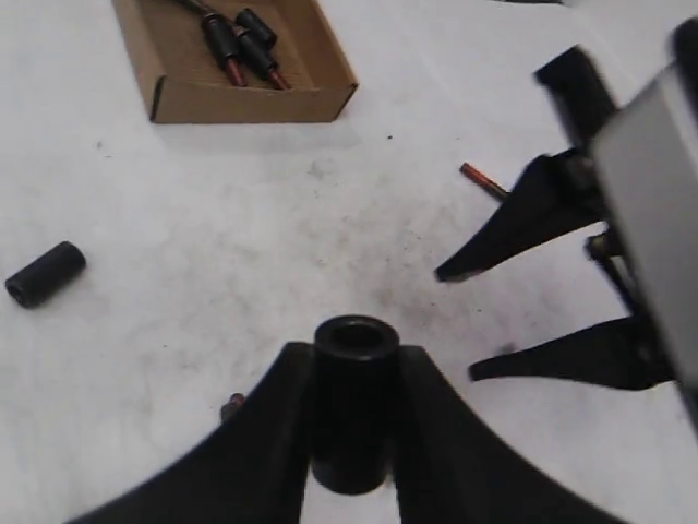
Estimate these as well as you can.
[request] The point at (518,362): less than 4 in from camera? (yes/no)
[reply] No
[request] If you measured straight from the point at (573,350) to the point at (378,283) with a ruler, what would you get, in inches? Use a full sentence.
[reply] Going straight from the point at (573,350) to the point at (378,283) covers 7.3 in.
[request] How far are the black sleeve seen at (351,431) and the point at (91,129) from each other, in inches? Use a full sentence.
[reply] The real-world distance between the black sleeve seen at (351,431) and the point at (91,129) is approximately 11.8 in.
